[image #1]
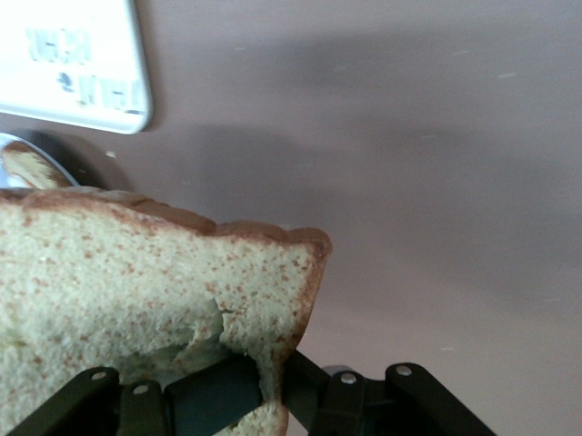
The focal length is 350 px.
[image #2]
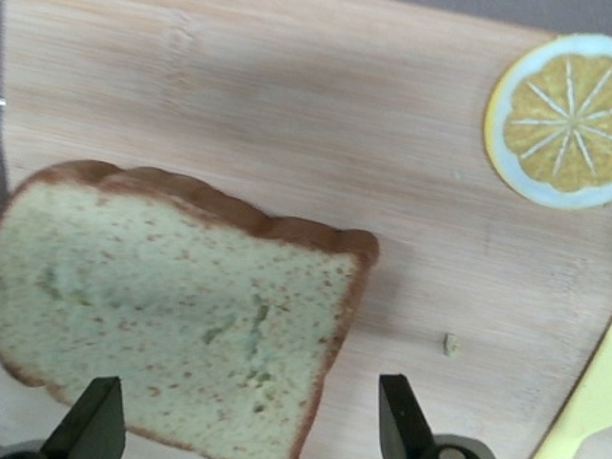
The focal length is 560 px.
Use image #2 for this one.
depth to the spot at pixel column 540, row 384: 23cm
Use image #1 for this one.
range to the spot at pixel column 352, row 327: 35cm
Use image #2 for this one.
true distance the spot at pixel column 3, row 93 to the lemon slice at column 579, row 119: 21cm
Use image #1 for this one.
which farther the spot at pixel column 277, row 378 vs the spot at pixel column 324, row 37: The spot at pixel column 324, row 37
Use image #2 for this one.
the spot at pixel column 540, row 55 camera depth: 18cm
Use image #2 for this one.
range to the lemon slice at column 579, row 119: 19cm
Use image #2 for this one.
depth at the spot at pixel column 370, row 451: 25cm
